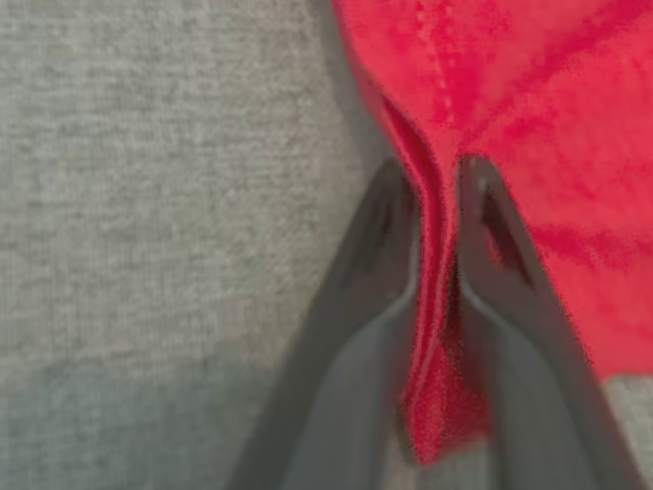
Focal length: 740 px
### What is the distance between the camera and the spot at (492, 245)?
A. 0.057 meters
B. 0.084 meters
B

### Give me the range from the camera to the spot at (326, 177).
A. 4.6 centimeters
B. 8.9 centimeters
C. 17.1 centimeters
B

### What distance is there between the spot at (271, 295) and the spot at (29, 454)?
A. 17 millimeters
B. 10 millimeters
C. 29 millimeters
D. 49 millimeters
C

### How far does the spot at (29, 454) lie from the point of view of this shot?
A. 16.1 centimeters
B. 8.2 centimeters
B

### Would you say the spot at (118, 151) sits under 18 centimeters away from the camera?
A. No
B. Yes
B

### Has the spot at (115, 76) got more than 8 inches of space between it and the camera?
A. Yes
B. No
B

